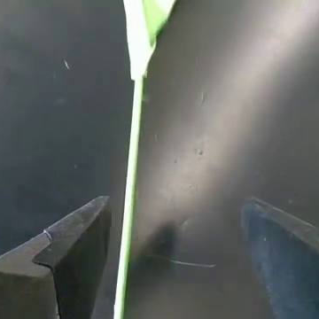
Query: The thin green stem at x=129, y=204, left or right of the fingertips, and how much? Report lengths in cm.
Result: My estimate is 2.3 centimetres left.
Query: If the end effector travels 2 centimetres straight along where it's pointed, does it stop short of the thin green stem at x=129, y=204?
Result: yes
